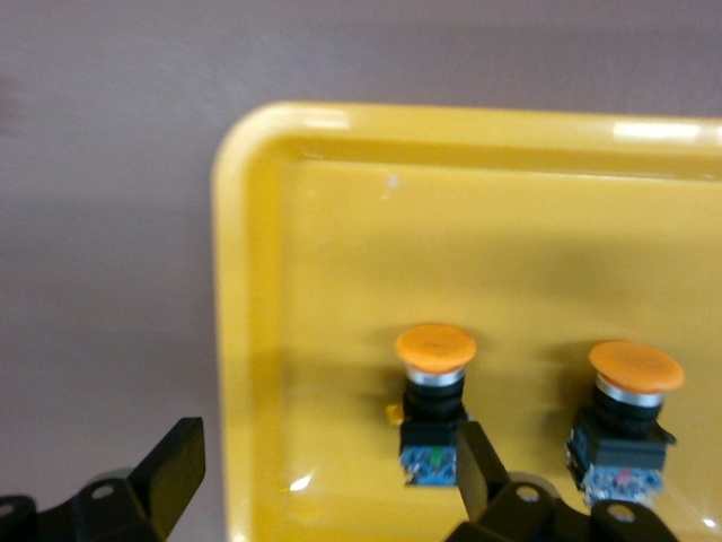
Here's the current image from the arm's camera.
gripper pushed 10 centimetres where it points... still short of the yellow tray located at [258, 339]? no
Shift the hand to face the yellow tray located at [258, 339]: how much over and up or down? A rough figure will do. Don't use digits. left: four centimetres, then up: two centimetres
